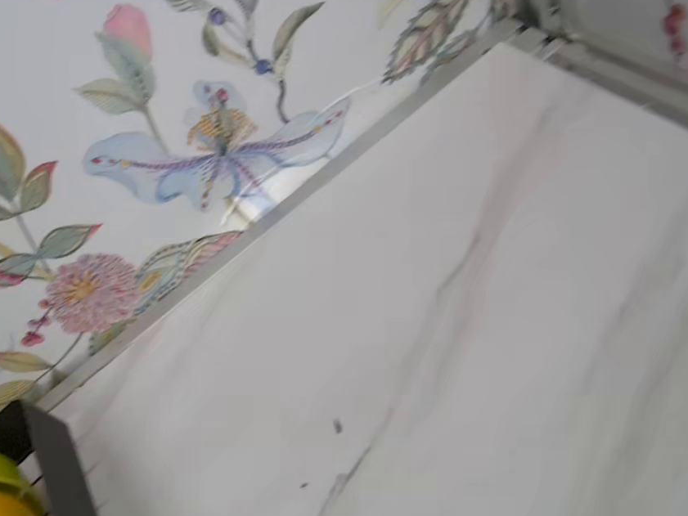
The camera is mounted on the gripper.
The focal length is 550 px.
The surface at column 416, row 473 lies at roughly 33 cm from the camera.
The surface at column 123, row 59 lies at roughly 41 cm from the camera.
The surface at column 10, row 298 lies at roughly 46 cm from the camera.
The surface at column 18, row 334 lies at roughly 48 cm from the camera.
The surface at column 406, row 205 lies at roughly 44 cm from the camera.
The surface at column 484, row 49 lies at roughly 53 cm from the camera.
